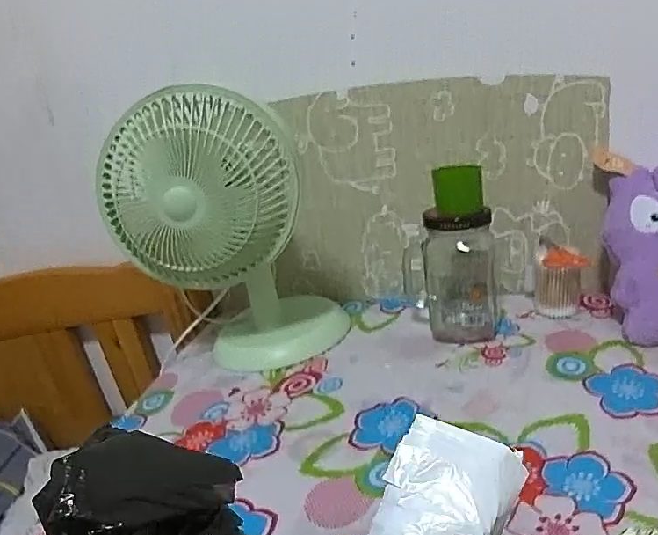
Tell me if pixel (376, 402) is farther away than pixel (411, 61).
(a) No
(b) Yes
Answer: a
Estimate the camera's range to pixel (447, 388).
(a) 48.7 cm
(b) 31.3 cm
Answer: a
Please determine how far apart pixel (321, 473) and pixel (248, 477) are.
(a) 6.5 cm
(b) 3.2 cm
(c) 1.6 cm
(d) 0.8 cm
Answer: a
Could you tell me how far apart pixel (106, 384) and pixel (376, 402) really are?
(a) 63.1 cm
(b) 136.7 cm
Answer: a
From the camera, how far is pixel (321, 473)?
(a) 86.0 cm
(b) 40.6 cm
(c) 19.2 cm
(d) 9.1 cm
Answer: b
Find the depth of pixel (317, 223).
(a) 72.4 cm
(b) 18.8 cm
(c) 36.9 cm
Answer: a
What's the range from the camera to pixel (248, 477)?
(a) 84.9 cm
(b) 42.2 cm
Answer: b
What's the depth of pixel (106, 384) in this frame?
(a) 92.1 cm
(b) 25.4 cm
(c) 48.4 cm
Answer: a
